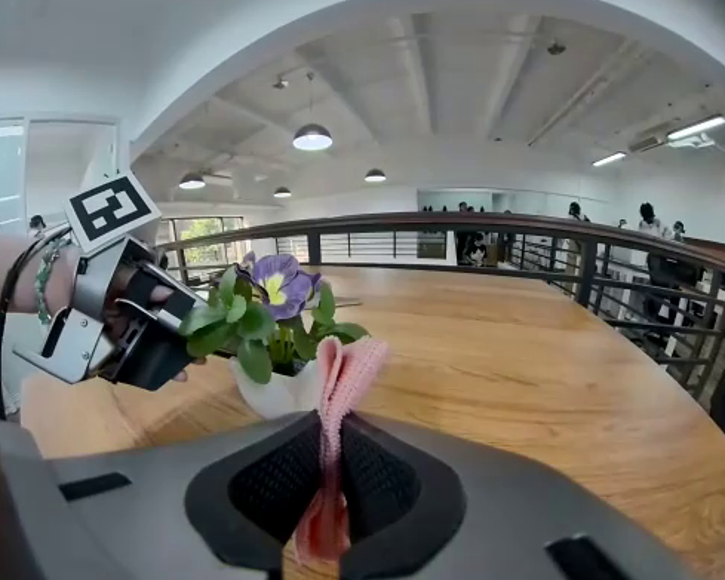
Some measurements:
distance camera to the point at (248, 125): 324.8 centimeters
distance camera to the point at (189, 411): 16.5 centimeters
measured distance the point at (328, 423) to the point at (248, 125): 480.6 centimeters
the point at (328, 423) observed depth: 9.2 centimeters
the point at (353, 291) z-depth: 58.4 centimeters
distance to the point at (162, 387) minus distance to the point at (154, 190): -287.9 centimeters
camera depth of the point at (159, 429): 13.6 centimeters
